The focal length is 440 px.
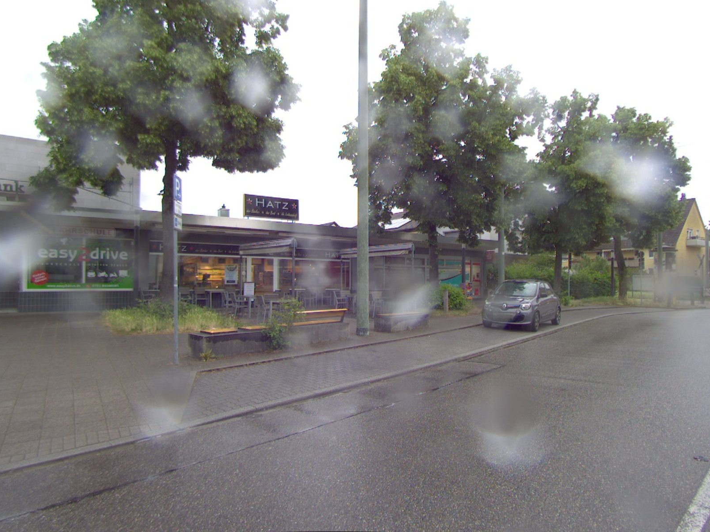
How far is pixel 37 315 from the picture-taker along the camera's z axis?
14128mm

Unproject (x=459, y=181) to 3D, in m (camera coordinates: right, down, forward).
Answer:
(4.51, -3.56, 19.27)

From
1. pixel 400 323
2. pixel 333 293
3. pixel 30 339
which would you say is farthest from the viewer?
pixel 333 293

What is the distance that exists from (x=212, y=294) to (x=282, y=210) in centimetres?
501

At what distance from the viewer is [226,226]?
19.1 meters

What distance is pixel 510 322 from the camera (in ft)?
46.4

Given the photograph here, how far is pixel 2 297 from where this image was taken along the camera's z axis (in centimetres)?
1673

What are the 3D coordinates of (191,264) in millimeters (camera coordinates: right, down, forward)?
(-9499, -92, 25005)

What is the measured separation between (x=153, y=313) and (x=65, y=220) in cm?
727

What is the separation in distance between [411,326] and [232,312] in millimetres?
6653

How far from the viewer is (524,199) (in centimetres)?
2498

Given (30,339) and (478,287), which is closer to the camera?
(30,339)

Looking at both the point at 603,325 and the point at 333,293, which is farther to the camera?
the point at 333,293

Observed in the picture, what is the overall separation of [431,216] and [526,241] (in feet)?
27.9

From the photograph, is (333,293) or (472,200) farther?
(333,293)

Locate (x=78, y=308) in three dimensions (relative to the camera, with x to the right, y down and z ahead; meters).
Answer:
(-10.60, 1.57, 16.27)

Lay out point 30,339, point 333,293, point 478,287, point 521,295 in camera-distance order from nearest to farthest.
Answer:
1. point 30,339
2. point 521,295
3. point 333,293
4. point 478,287

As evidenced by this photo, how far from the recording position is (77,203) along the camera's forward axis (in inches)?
626

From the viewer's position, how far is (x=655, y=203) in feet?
88.6

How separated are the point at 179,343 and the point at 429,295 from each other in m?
12.4

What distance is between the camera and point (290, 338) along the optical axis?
30.8ft

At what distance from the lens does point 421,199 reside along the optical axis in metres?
19.2

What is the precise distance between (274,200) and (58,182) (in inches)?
371
